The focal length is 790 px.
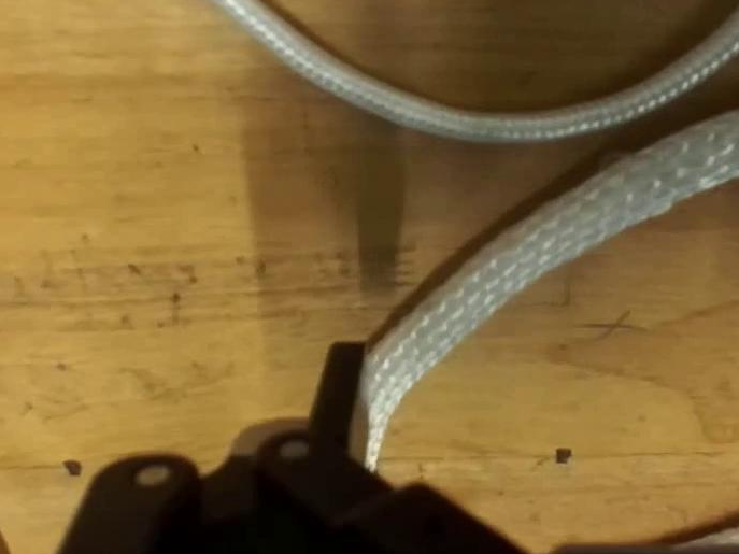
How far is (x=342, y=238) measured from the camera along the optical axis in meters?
0.18

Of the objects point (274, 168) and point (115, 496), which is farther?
point (274, 168)

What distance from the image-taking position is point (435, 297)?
0.607ft

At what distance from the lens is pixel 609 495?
0.23 m

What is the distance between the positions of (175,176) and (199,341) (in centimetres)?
4.7

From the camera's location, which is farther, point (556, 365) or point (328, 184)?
point (556, 365)

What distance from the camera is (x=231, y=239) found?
18.5 centimetres

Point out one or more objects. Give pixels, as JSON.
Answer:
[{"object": "thick white braided rope", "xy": [710, 152]}, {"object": "thin white looped cord", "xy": [483, 126]}]

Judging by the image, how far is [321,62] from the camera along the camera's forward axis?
0.15 metres

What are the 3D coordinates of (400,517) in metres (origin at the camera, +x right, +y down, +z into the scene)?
(0.004, 0.028, 0.093)

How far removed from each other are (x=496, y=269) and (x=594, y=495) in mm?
94

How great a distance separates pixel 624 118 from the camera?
0.16 m

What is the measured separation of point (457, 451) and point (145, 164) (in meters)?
0.11

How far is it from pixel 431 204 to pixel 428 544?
99 mm

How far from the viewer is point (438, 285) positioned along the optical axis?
0.19 m

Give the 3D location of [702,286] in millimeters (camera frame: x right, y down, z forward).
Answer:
(80, 2, 184)

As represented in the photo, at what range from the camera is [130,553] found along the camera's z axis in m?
0.10

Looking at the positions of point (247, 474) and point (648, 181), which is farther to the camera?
point (648, 181)
